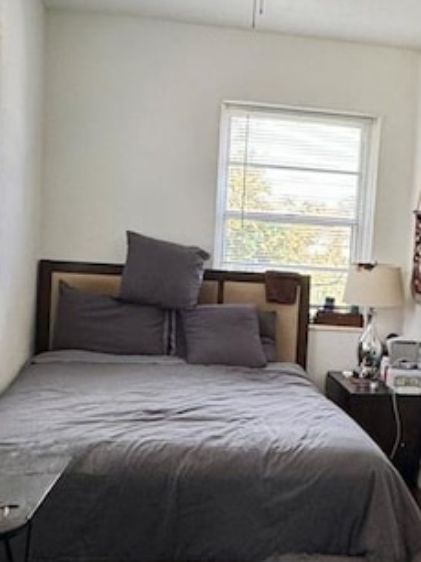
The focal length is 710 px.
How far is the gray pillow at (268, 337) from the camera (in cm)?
437.5
